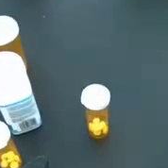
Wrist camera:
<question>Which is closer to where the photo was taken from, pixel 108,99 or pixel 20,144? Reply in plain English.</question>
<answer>It's pixel 108,99.</answer>
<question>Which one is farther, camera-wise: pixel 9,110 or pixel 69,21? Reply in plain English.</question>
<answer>That would be pixel 69,21.</answer>
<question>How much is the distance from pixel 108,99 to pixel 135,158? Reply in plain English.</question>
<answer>Best guess: 7.3 cm.</answer>
